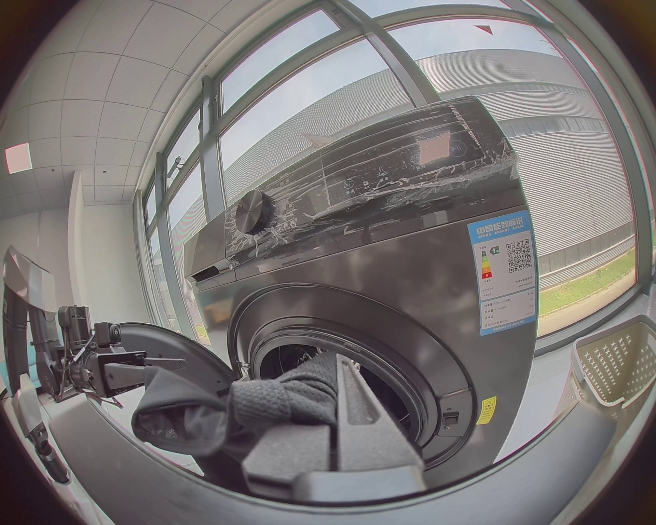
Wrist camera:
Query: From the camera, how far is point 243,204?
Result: 0.223 m.
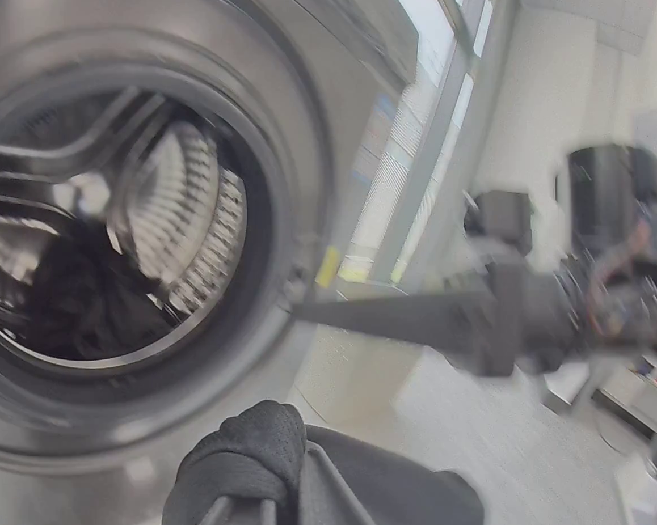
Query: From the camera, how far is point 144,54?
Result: 0.145 m.
